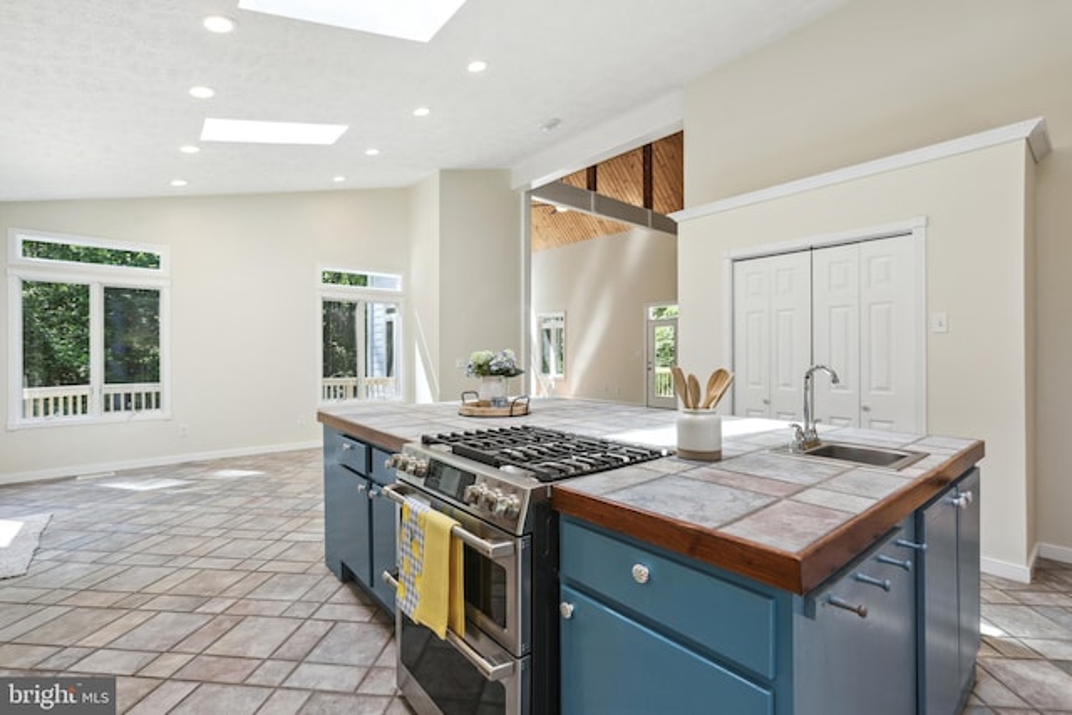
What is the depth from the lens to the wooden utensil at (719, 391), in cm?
155.6
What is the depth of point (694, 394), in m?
1.599
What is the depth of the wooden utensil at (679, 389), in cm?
159.1
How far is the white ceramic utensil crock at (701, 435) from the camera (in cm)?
158.0
